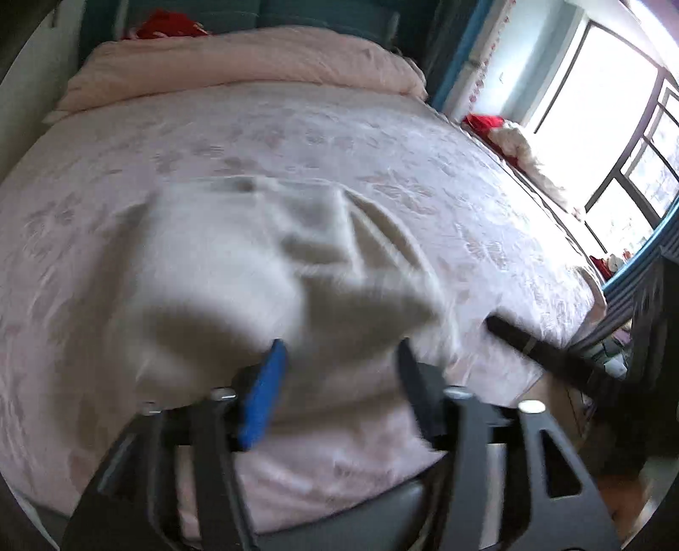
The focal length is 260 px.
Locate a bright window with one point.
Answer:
(603,110)

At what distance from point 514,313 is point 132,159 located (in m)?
0.684

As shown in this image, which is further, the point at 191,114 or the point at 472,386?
the point at 191,114

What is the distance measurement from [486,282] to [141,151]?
2.084 feet

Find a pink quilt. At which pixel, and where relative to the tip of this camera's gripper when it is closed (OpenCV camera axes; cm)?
(238, 64), offset (-35.4, -78.6, 50.4)

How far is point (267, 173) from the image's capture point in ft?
1.194

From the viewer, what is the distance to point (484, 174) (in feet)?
2.220

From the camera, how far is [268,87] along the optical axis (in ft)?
2.303

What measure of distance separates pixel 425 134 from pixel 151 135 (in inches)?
31.42

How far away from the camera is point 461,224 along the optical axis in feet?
1.399

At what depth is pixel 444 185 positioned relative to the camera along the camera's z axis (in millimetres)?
512

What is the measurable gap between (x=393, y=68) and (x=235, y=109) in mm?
1015

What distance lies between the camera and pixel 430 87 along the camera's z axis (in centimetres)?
145.1

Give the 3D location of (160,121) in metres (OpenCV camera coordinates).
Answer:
(-0.421, -0.369, 0.422)

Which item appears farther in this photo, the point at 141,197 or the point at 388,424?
the point at 141,197

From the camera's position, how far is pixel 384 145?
55.9 centimetres

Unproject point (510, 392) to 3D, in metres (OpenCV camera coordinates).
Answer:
(0.208, 0.140, 0.243)

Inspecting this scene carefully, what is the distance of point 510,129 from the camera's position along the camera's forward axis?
1.259m

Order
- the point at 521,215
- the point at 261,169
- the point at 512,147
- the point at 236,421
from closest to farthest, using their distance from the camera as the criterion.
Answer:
the point at 236,421 < the point at 261,169 < the point at 521,215 < the point at 512,147
